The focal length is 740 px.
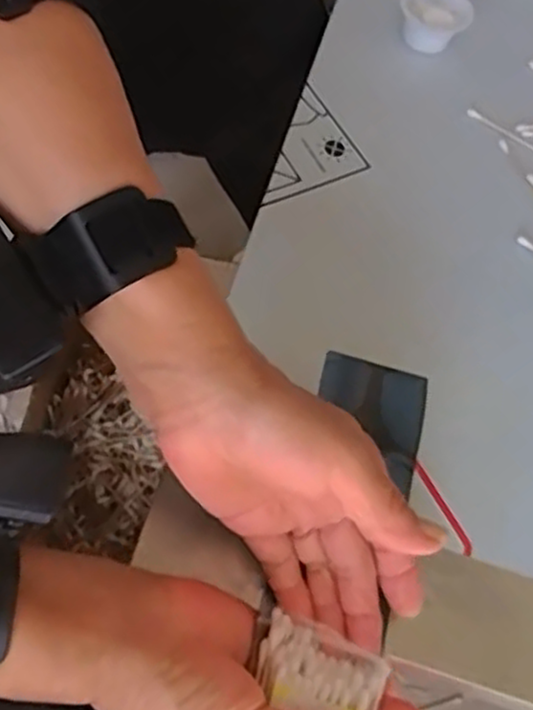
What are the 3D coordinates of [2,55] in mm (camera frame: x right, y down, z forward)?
(-100, -114, 269)

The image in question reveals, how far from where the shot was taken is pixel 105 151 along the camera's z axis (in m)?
0.28

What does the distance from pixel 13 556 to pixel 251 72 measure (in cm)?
38.7

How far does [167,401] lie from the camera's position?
0.978 feet

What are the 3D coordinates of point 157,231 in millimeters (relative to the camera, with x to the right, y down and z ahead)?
(-44, -51, 291)

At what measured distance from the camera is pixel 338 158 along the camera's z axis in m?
0.49

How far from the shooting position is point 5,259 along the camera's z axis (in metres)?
0.28

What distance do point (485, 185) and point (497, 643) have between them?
28.9cm

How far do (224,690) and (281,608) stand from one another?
57mm

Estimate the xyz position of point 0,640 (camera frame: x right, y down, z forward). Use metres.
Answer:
(-0.097, 0.103, 0.275)

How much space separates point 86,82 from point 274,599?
0.24m

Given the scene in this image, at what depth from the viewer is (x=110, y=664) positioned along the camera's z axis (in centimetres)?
29.1

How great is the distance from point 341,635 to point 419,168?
31.1 cm

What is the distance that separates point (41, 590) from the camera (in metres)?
0.29

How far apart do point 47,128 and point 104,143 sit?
0.073ft

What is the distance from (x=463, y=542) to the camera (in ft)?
1.27

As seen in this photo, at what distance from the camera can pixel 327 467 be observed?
0.28 m

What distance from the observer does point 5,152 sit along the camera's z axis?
0.921 ft
